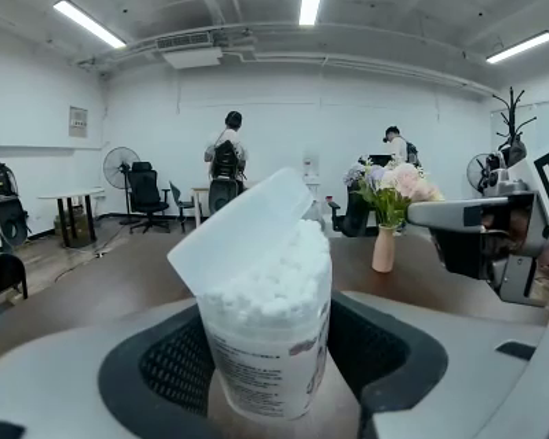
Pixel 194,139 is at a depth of 324 centimetres.
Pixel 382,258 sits 52 centimetres from the camera.
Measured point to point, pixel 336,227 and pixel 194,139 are 274 centimetres apart.
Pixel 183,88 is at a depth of 302 centimetres.
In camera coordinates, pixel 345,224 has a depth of 189 centimetres.
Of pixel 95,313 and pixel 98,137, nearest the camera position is pixel 95,313.
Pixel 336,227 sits 206 centimetres from the camera.
